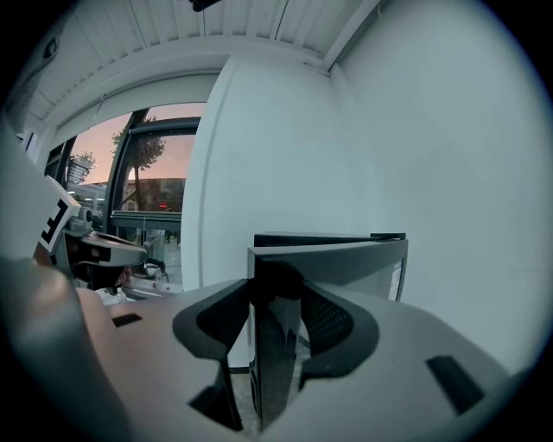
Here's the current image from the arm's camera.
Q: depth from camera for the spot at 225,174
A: ~0.635 m
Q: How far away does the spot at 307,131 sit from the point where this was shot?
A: ~0.752 m
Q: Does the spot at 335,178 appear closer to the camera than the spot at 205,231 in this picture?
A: no
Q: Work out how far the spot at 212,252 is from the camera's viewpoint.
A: ~0.598 m
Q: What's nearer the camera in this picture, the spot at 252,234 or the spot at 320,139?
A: the spot at 252,234
